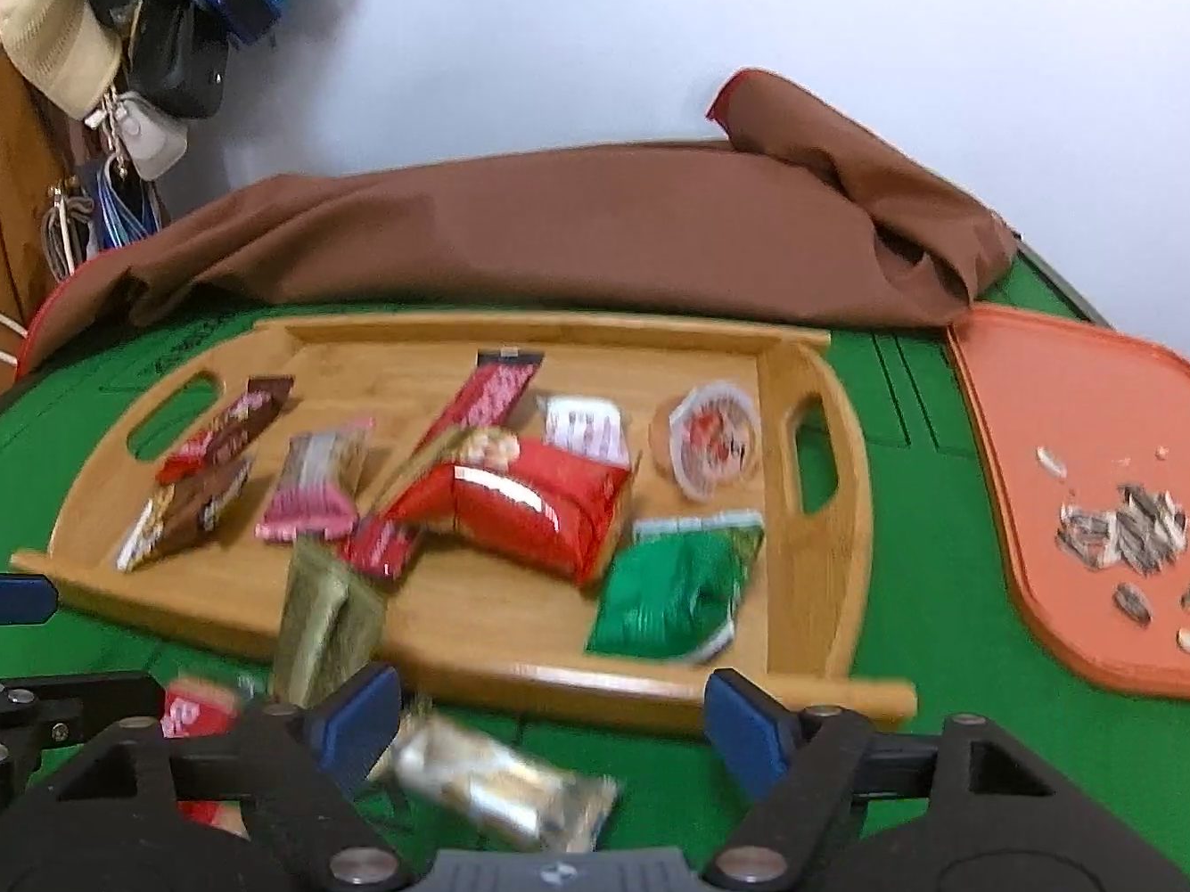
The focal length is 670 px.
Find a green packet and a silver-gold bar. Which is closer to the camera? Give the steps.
Green packet: pixel (669, 600), depth ≈ 19.9 cm
Silver-gold bar: pixel (536, 805), depth ≈ 16.9 cm
Depths: 16.9 < 19.9
Closer to the camera: silver-gold bar
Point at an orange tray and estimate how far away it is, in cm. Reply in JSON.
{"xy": [1105, 398], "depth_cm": 32.9}
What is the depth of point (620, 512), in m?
0.239
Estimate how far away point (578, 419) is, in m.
0.284
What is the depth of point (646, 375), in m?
0.353
